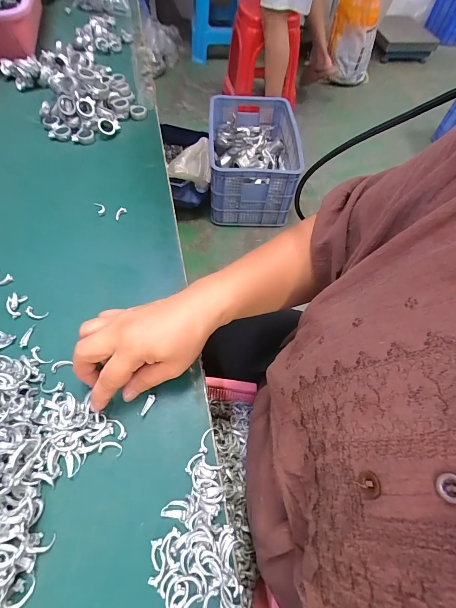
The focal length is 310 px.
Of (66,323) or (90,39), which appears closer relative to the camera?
(66,323)

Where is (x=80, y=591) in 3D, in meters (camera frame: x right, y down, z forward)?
(-0.107, 0.209, 0.223)

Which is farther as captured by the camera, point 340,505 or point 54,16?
point 54,16

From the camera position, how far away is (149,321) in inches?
10.17

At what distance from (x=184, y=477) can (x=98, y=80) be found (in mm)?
546

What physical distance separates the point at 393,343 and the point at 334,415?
59mm

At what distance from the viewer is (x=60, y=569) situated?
22.9 cm

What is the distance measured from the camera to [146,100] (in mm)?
533

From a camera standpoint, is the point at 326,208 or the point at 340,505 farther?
the point at 326,208

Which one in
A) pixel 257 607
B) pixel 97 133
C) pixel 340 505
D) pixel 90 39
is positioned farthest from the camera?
pixel 90 39

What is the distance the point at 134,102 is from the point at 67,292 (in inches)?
14.63

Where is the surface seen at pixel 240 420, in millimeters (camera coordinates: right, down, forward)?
(18, 174, 459)

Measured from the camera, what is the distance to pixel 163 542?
235 mm

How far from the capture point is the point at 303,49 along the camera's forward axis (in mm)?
2198

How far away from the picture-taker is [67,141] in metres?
0.47

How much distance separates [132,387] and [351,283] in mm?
203

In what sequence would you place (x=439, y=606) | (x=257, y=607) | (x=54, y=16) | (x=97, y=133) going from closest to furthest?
(x=439, y=606)
(x=257, y=607)
(x=97, y=133)
(x=54, y=16)

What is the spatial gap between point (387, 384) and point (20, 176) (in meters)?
0.51

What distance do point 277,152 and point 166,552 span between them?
57.48 inches

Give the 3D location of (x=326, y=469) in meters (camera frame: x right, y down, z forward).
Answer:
(0.064, 0.108, 0.201)

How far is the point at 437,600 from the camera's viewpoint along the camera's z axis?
12.8 cm

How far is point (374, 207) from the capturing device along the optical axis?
273 millimetres

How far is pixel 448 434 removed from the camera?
148 millimetres
